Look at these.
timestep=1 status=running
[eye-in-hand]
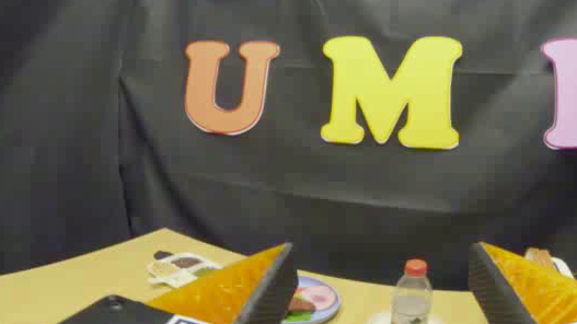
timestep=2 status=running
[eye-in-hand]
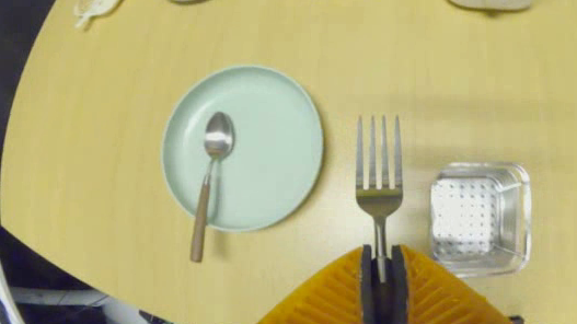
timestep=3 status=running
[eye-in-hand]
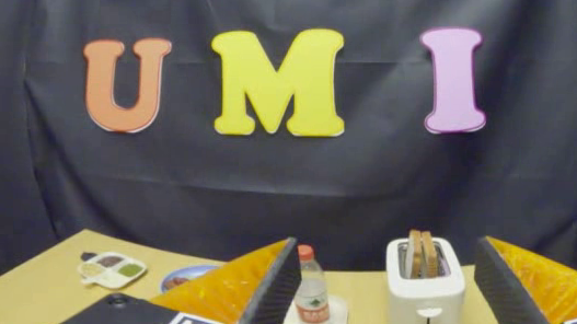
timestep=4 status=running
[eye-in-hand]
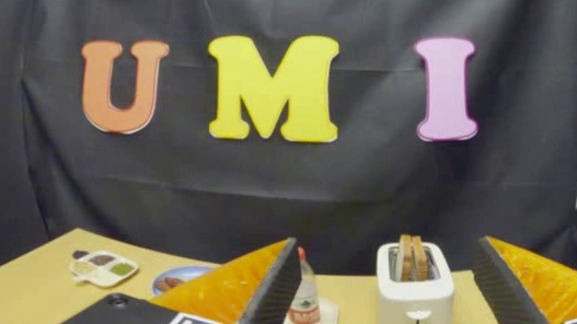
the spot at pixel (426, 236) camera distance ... 90.0 cm
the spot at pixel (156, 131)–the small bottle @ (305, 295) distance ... 66.6 cm
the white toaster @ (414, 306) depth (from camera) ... 47.5 cm
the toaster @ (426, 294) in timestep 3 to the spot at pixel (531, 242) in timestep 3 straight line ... 58.2 cm
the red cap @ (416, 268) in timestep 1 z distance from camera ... 45.0 cm
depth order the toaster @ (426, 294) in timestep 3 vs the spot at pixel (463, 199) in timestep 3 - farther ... the spot at pixel (463, 199) in timestep 3
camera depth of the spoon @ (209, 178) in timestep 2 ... 39.7 cm
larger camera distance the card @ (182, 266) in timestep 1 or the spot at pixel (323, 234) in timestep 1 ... the spot at pixel (323, 234) in timestep 1
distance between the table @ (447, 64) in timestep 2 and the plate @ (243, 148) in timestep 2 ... 26.4 cm
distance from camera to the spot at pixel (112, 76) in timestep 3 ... 96.0 cm
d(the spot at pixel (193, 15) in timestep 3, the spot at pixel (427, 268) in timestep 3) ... 89.7 cm
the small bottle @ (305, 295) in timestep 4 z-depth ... 56.7 cm
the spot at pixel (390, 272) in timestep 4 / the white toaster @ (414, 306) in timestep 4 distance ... 10.7 cm
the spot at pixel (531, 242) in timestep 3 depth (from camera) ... 80.8 cm
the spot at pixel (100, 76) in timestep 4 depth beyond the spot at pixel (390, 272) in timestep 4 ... 39.4 cm
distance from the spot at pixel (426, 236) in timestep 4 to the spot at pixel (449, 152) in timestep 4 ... 27.8 cm
